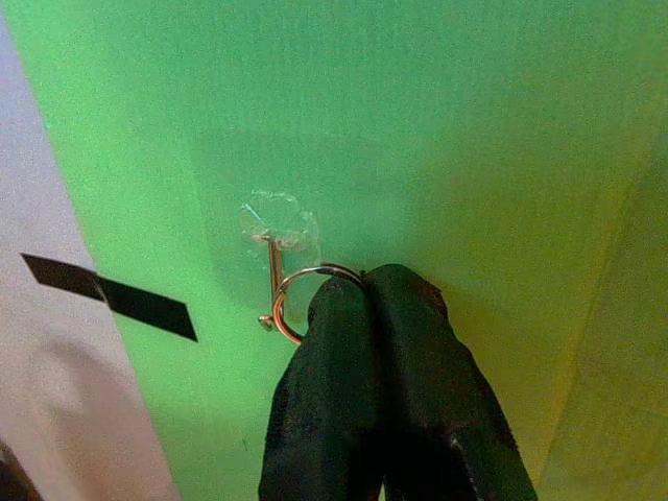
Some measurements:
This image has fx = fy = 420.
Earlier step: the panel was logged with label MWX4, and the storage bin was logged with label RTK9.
So how far away from us is the hook located at <273, 286> in this picture, in centimetres?
Roughly 11.6 cm.

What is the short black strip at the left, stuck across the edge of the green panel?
A piece of black tape

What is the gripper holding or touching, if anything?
The gripper's dark fingers are holding a metal ring.

Let me know the depth of the point at <132, 100>. Use centimetres.
Roughly 11.2 cm.

If you stretched a string from the point at <573, 116> straight to the point at <159, 60>, how long would it be, in centimetres?
Roughly 9.1 cm.

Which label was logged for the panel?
MWX4

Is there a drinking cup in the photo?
No, there isn't.

What is the distance between the hook located at <273, 286> and the point at <387, 156>, measured point to point, in centimetres?
Roughly 5.0 cm.

